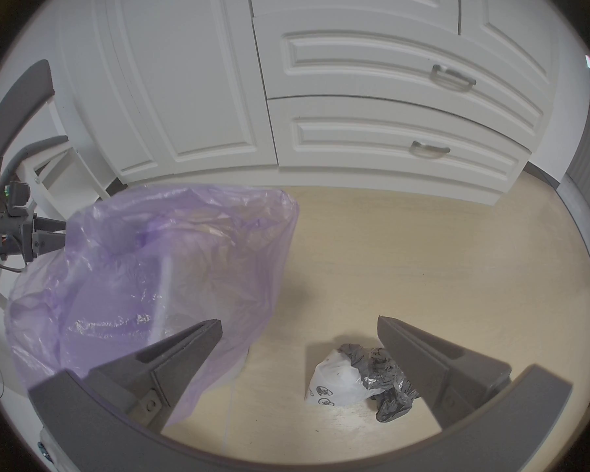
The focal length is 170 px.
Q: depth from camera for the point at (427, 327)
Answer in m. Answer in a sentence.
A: In this image, the depth of the point at (427, 327) is roughly 0.25 meters.
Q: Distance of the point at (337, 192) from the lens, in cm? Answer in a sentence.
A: The z-distance from the camera to the point at (337, 192) is 49 centimeters.
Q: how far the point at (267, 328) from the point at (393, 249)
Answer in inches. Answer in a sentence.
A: From the point at (267, 328) to the point at (393, 249) it is 13 inches.
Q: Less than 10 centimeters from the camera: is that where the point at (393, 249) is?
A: No.
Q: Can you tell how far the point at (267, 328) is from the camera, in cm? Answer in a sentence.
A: Relative to the camera, the point at (267, 328) sits at a depth of 29 centimeters.
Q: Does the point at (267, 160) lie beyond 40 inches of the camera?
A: No.
